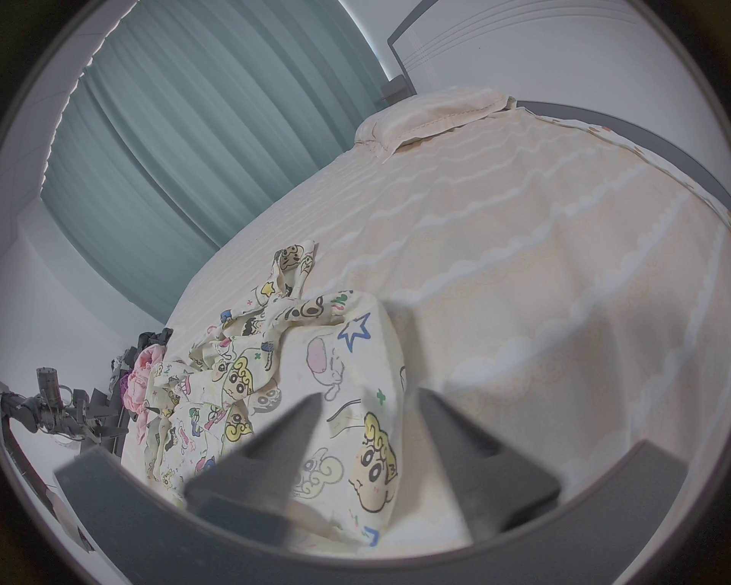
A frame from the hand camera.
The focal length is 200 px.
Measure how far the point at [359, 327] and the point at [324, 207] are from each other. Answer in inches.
~15.2 inches
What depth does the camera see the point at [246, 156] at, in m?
~1.034 meters
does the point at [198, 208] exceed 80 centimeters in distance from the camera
yes
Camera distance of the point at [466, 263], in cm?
~15.1 centimeters
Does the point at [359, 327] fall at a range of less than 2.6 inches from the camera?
no
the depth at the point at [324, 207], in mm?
~427 millimeters
